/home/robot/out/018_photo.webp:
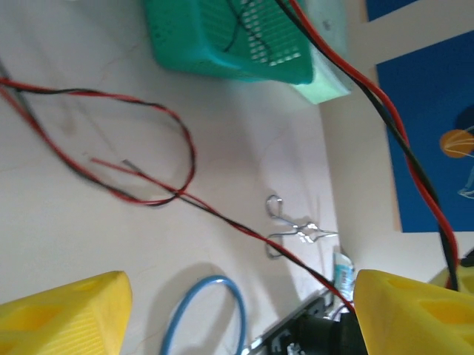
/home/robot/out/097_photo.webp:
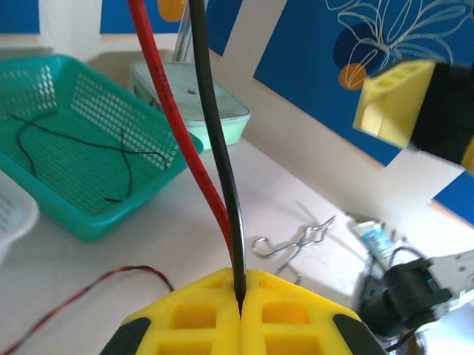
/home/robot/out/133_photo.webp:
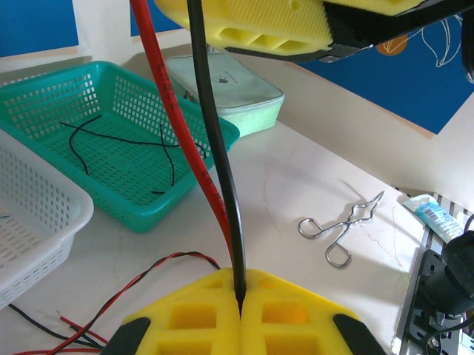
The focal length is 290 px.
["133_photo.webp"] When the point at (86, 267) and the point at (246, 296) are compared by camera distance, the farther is the point at (86, 267).
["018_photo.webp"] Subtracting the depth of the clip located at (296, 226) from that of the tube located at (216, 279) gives -7 inches.
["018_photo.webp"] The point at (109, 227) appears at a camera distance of 11 inches.
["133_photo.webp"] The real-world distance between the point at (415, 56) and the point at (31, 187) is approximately 29 inches.
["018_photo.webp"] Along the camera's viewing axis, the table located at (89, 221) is 11 inches out.
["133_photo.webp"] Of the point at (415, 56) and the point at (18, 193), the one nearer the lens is the point at (18, 193).
